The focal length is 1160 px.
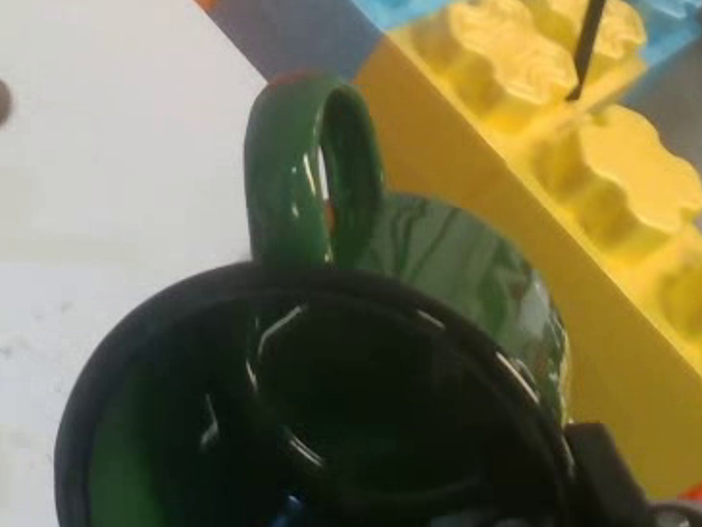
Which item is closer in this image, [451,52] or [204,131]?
[204,131]

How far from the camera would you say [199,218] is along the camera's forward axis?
604 millimetres

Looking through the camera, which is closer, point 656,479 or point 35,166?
point 35,166

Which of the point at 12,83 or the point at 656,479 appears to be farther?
the point at 656,479

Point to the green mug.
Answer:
(322, 474)

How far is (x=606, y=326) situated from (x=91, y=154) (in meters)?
0.495

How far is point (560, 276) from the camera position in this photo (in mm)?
949

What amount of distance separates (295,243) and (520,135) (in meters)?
0.822

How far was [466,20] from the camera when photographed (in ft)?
3.171

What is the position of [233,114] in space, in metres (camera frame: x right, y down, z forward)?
(-0.067, -0.085, 0.664)

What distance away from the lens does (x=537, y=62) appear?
3.233 ft

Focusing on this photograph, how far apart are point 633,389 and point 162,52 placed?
1.609ft

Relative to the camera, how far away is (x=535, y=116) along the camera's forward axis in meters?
0.978

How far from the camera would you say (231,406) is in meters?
0.207

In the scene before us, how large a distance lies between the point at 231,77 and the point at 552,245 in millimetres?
364

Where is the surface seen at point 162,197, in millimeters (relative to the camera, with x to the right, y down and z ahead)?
(-97, -34, 601)

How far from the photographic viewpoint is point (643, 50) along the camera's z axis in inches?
45.97

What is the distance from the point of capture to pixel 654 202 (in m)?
0.933
